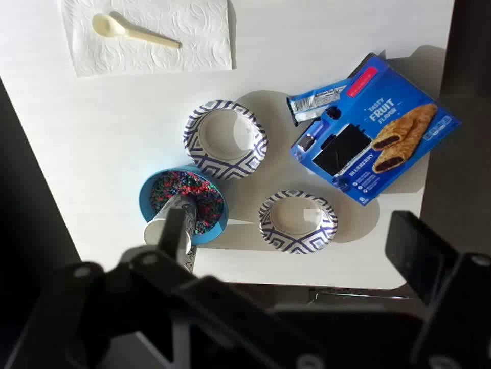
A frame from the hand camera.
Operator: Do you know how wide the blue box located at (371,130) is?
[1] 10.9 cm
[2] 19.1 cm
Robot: [2] 19.1 cm
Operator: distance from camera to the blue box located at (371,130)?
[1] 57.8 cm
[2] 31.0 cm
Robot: [1] 57.8 cm
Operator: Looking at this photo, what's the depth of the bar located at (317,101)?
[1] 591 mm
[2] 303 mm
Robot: [1] 591 mm
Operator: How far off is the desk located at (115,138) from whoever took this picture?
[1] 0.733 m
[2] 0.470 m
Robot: [1] 0.733 m
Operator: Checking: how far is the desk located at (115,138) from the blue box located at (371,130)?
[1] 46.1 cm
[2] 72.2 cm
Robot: [1] 46.1 cm
